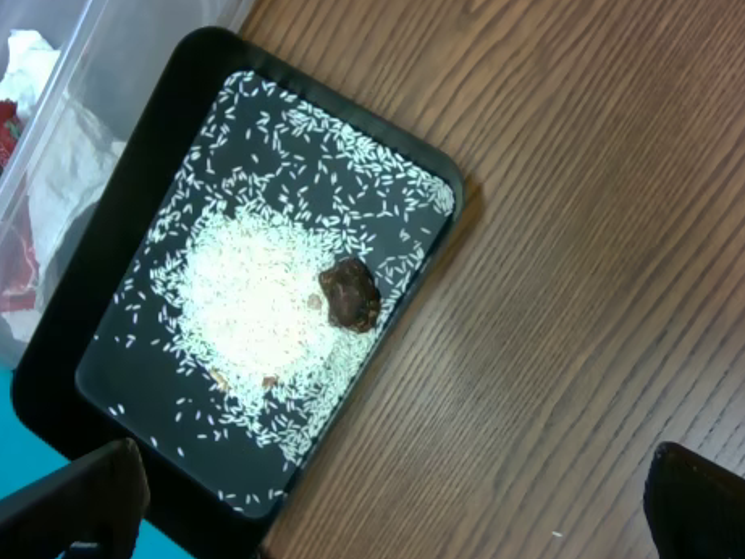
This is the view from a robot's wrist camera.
Do I correct left or right to get aligned with the black tray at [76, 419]?
[A] left [B] right
=> [A]
How far past the fingertips, in the pointing direction, is the black tray?
[A] 367 millimetres [B] 113 millimetres [C] 662 millimetres [D] 203 millimetres
=> [D]
